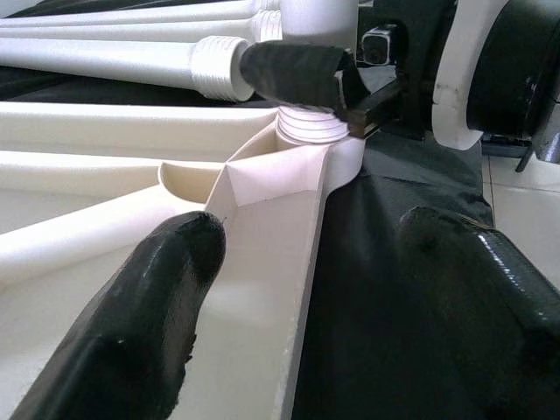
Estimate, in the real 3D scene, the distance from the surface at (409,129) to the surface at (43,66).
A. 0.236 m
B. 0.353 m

B

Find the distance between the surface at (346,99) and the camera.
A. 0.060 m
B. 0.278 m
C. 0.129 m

C

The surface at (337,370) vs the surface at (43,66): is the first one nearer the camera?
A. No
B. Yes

B

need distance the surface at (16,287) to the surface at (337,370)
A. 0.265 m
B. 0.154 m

B

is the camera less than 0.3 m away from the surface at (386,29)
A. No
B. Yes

B

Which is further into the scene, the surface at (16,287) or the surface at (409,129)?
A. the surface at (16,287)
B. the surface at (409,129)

A

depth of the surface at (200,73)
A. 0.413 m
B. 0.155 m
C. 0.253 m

C

